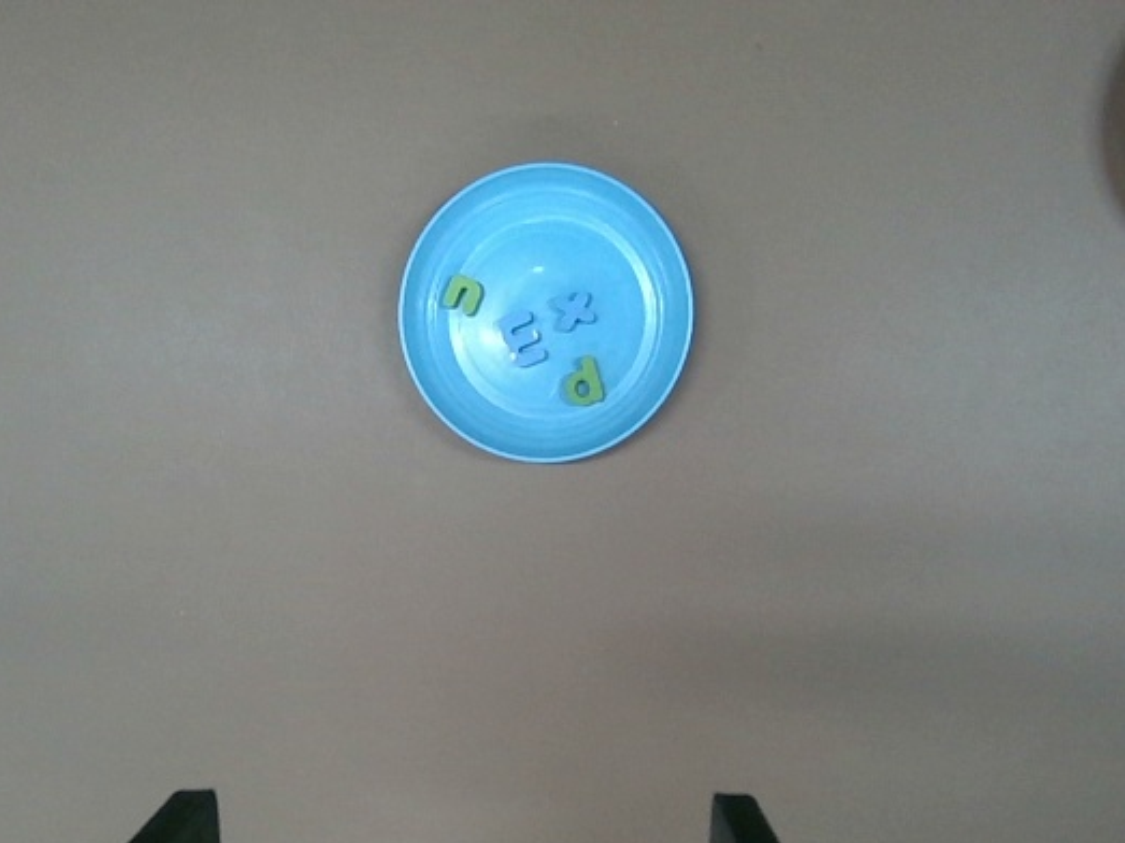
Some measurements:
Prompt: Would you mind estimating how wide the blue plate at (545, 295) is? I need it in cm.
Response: 19.8

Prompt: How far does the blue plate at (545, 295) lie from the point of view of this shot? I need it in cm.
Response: 58.0

